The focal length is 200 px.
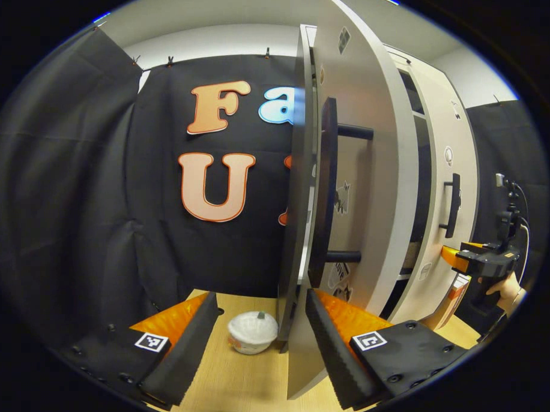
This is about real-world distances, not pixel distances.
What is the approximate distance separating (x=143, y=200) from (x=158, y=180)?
0.120 m

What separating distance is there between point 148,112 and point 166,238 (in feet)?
2.224

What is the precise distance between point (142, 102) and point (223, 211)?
740mm

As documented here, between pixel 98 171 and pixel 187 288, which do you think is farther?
pixel 187 288

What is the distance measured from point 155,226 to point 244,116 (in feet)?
2.118

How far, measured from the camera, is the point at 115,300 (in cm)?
47.4

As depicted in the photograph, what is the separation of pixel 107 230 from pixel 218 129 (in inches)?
25.09

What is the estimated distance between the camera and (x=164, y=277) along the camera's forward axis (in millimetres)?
722

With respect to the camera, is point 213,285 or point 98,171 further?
point 213,285

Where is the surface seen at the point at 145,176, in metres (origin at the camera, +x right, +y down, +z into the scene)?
(-0.532, -0.141, 0.656)

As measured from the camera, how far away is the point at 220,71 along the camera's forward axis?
71.2cm

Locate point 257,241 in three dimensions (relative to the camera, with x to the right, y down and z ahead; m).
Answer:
(-0.066, 0.161, 0.740)

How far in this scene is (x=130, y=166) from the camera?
23.89 inches

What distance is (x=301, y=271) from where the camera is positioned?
1.157ft

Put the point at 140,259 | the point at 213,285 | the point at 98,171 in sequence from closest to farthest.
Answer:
1. the point at 98,171
2. the point at 140,259
3. the point at 213,285

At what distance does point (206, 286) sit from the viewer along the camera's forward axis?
0.771m

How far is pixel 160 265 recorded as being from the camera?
2.334ft

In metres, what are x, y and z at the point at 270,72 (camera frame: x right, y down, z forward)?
(-0.005, -0.737, 0.723)

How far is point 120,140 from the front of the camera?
0.554 metres

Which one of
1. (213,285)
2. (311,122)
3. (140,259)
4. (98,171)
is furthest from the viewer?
(213,285)

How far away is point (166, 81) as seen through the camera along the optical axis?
675mm

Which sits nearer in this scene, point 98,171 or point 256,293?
point 98,171

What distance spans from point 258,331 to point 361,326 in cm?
38.4
